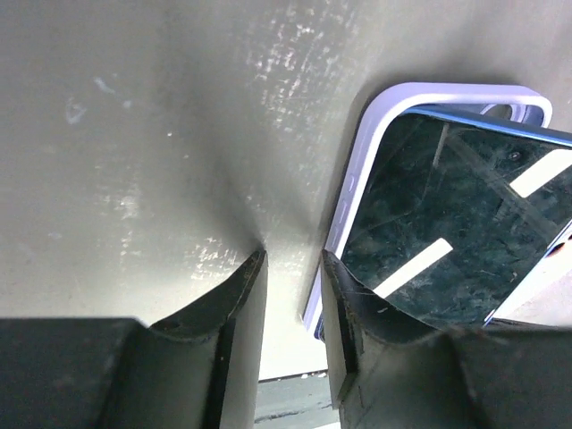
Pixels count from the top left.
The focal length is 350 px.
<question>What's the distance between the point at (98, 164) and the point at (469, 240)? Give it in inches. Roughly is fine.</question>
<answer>5 inches</answer>
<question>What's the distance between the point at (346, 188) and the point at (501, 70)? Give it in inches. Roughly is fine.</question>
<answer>3 inches</answer>
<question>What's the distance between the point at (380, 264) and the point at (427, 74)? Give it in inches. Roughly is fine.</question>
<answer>3 inches</answer>
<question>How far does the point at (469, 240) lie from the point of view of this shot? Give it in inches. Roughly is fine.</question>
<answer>5 inches</answer>
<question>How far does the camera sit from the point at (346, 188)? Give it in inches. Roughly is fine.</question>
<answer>5 inches</answer>
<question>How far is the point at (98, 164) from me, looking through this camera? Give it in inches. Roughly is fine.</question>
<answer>4 inches</answer>
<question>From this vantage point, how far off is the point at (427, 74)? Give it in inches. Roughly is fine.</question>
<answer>4 inches</answer>
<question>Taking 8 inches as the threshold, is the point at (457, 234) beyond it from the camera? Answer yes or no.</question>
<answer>no</answer>
